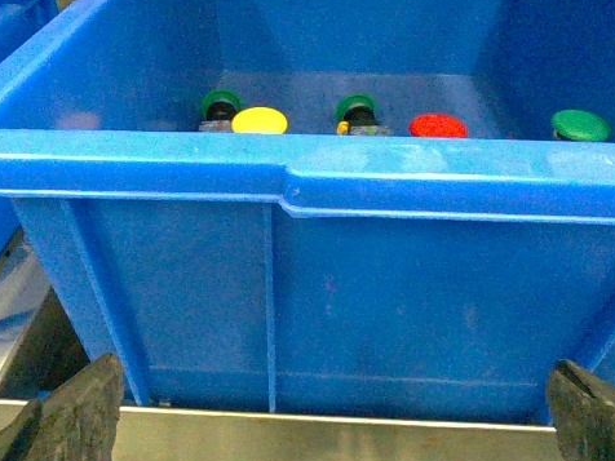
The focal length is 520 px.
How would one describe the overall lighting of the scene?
Bright and fairly even
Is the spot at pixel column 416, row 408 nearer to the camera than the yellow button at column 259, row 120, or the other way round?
the spot at pixel column 416, row 408
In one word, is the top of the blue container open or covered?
Open
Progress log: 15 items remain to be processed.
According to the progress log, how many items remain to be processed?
15 items
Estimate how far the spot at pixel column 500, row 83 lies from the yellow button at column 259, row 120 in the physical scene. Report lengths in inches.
around 10.9 inches
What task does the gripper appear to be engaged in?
Handling a blue bin or its contents
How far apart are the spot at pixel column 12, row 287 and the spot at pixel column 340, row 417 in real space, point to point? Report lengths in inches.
around 8.1 inches
